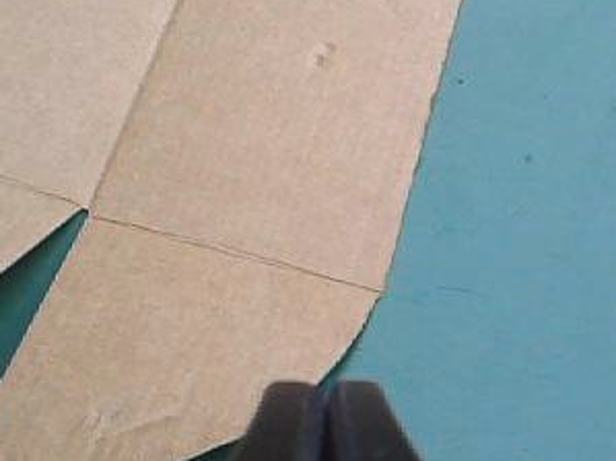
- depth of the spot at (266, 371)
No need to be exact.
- 0.30 m
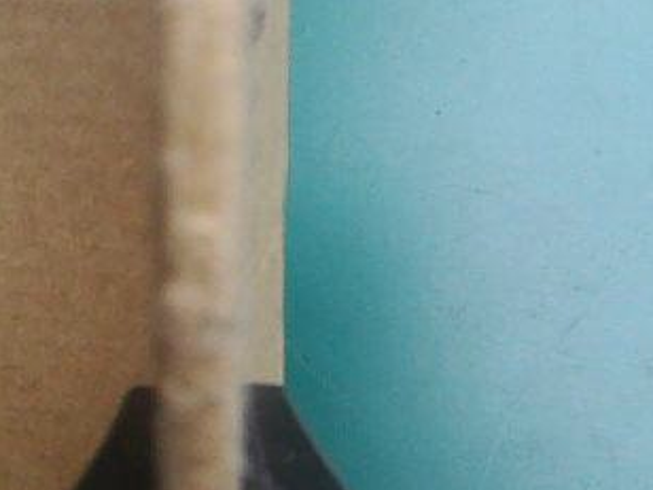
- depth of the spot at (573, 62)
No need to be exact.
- 0.32 m
